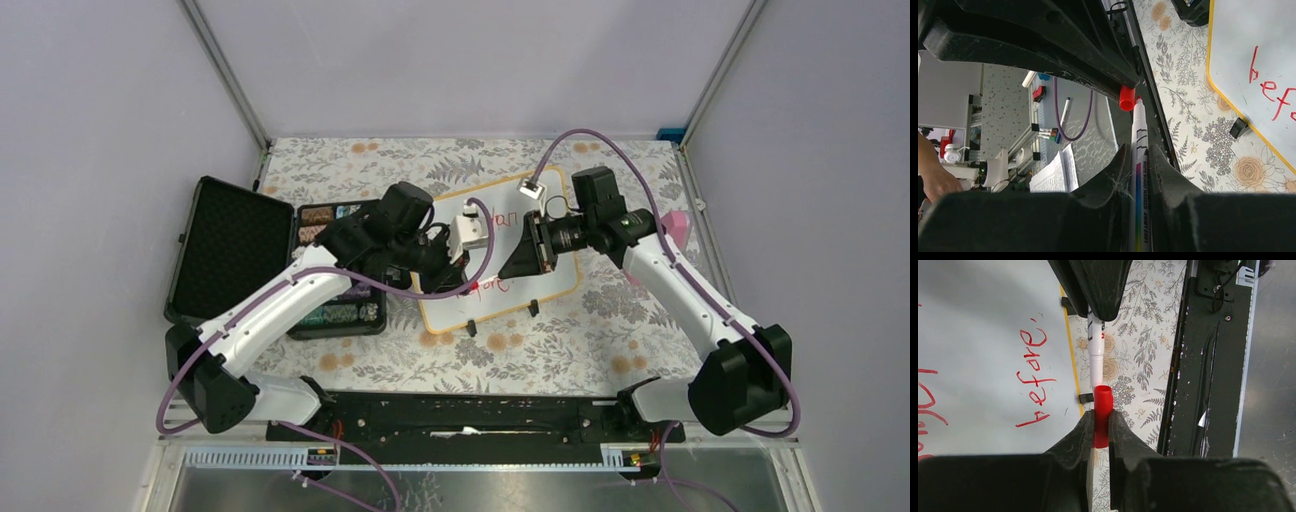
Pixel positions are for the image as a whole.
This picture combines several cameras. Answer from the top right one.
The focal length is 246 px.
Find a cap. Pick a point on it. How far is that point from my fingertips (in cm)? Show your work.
Where the fingertips would meet: at (1140, 148), depth ≈ 14.9 cm
Cap: at (1127, 100), depth ≈ 17.6 cm
Forward = object depth - fingertip depth = 17.6 - 14.9 = 2.7 cm
Right of the fingertips ≈ -1.0 cm
Down from the fingertips ≈ -3.1 cm
Straight-line distance = √(forward² + right² + down²) = √(2.7² + (-1.0)² + (-3.1)²) = 4.2 cm
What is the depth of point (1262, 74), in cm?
24.8
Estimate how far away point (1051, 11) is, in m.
0.13
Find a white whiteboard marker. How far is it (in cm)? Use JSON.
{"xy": [1139, 130], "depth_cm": 15.5}
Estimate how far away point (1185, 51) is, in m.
0.44
